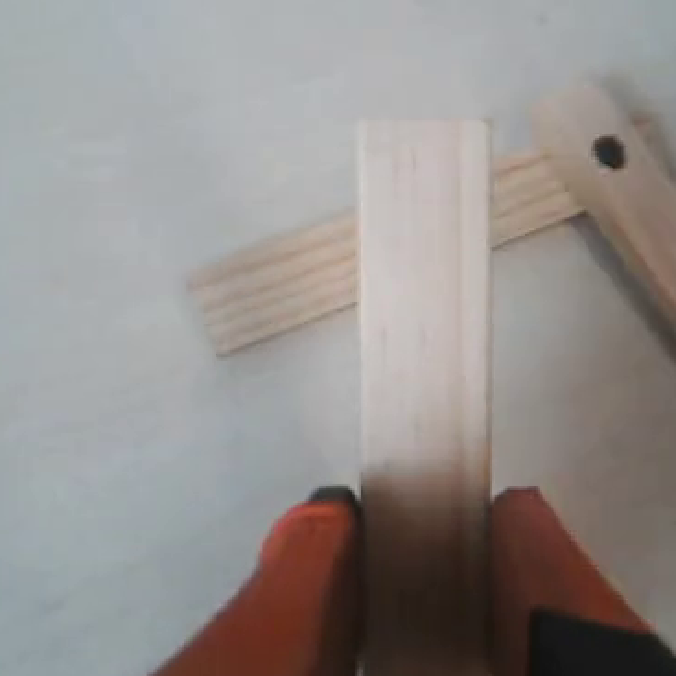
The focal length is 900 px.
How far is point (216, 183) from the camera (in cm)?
18.5
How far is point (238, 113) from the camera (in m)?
0.19
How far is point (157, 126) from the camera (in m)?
0.19
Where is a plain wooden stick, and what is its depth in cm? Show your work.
Pixel: (424, 168)
Edge pixels: (361, 458), (489, 458)
Apparent size = 489 - 361 = 128 px
Actual size ≈ 1.5 cm
Depth = focal length * actual size / apparent size = 900 * 1.5 / 128 = 10.5 cm
